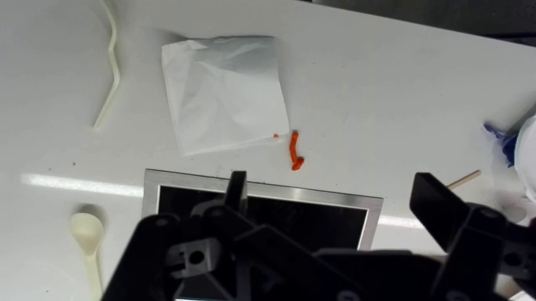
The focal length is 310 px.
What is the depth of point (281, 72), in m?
0.33
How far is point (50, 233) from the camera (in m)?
0.36
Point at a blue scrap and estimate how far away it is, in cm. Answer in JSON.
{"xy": [508, 148], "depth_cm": 37.0}
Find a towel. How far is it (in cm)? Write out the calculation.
Location: (228, 92)
Opposite edges: (168, 102), (279, 82)
Size in the image = √((279 − 168)² + (102 − 82)²) = 113 px
True size ≈ 12.2 cm
Depth = focal length × true size / size in the image = 310 × 12.2 / 113 = 33.5 cm
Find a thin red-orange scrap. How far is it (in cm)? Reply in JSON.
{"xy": [293, 148], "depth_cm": 35.4}
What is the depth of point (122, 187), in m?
0.35
